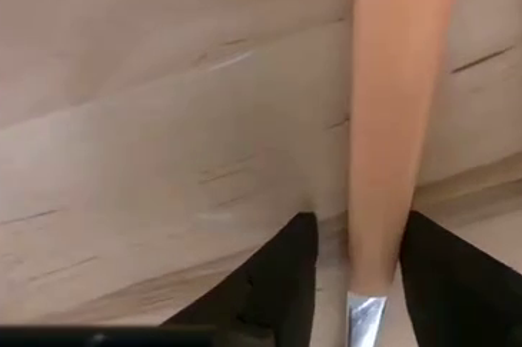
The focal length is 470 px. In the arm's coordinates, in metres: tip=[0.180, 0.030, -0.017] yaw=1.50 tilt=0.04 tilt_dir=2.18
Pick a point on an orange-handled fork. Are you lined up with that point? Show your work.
Orange-handled fork: pixel (386, 104)
Going straight down, the gripper lands at: (362, 229)
Gap right in the image ≈ 0.003 m
Gap up in the image ≈ 0.033 m
Image right, in the arm's axes = (cos(yaw), sin(yaw)) = (cos(1.50), sin(1.50)) = (0.071, 0.997)
Image up, in the arm's axes = (-sin(yaw), cos(yaw)) = (-0.997, 0.071)
Move = gap right × image right + gap up × image up = 0.003 × (0.071, 0.997) + 0.033 × (-0.997, 0.071) = (-0.033, 0.005) m
Target = tip + move = (0.180, 0.030) + (-0.033, 0.005) = (0.147, 0.035) m
Distance to move = √((-0.033)² + 0.005²) = 0.033 m
Lined up (within 0.02 m)? 0.033 ≥ 0.02, so no
